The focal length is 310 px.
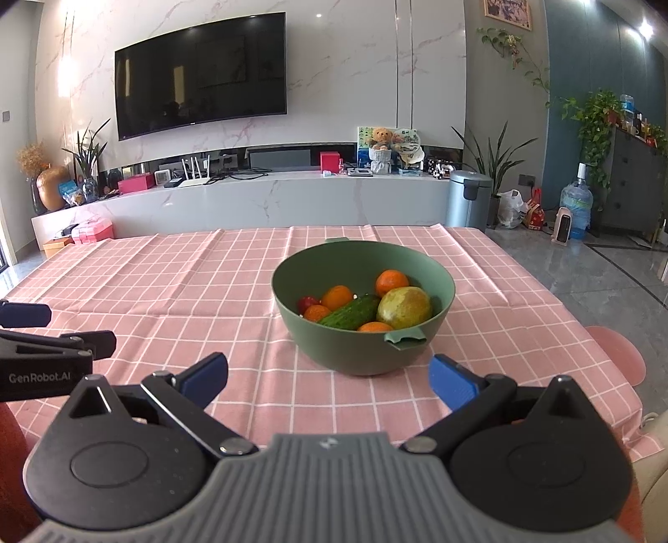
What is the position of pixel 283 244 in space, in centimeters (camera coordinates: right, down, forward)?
(-9.1, -7.2, 60.9)

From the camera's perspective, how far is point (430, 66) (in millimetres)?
1609

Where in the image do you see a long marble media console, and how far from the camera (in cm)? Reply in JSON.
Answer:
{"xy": [271, 201], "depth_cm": 179.4}

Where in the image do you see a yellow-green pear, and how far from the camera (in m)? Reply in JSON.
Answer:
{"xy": [403, 308], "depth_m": 0.320}

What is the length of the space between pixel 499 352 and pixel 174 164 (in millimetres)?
2200

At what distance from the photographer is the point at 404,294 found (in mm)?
330

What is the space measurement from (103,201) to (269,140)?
1.253 meters

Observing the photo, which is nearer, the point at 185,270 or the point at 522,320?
the point at 522,320

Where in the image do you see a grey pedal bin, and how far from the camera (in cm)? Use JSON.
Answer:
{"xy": [467, 196], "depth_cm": 147.1}

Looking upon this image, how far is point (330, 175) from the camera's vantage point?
1782 millimetres

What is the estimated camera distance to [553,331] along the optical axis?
1.149ft

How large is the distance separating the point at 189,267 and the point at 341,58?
176.0 centimetres

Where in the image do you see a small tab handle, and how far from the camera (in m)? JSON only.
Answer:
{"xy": [405, 338], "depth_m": 0.240}

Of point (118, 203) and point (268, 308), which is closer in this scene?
point (268, 308)

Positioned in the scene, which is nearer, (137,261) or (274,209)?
(137,261)

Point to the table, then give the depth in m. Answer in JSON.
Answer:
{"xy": [166, 267], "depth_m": 0.535}

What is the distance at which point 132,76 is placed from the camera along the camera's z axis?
56.53 inches

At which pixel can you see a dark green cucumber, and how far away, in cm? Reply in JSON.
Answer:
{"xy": [351, 313], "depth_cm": 31.7}

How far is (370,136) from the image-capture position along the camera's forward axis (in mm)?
1824

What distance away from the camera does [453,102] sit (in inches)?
68.07

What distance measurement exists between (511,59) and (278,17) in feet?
5.330

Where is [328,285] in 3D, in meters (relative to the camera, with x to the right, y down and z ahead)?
(-0.002, 0.005, 0.413)

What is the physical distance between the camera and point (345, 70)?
1.633 meters
